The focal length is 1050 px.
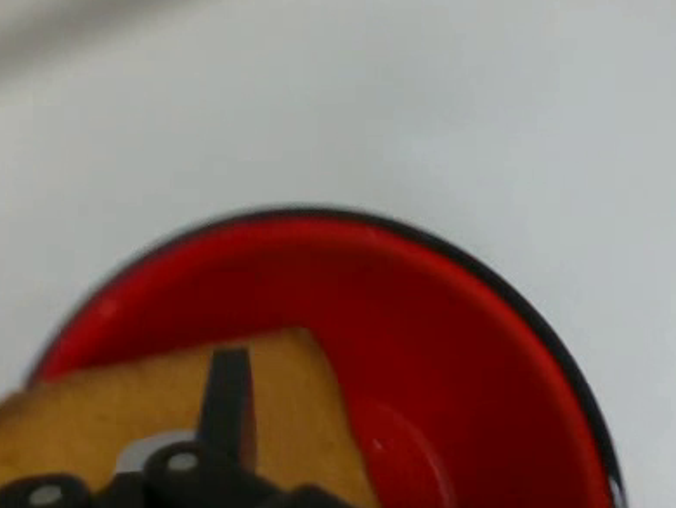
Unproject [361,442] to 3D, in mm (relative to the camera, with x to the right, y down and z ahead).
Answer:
(7, 60, 335)

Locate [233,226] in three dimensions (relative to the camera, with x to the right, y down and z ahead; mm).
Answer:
(-28, -8, 282)

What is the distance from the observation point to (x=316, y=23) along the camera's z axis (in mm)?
352

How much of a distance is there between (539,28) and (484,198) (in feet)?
0.196

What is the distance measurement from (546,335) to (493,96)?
3.84 inches

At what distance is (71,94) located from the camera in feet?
1.154

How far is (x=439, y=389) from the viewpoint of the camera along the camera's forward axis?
32.0cm

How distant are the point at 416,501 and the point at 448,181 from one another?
0.103 metres

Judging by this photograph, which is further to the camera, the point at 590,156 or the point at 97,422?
the point at 590,156

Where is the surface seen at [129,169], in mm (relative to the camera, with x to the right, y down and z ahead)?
(-70, -28, 349)

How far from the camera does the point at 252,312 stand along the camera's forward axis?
309 millimetres

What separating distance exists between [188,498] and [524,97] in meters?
0.249

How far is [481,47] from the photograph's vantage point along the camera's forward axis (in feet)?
1.147

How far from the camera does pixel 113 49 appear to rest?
353 millimetres

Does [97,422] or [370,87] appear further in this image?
[370,87]

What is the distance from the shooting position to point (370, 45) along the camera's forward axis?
1.151 ft

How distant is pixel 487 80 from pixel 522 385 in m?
0.109

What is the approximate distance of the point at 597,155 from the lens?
34.5cm

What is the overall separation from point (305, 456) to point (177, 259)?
6.6 centimetres

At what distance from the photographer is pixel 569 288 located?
0.340 metres
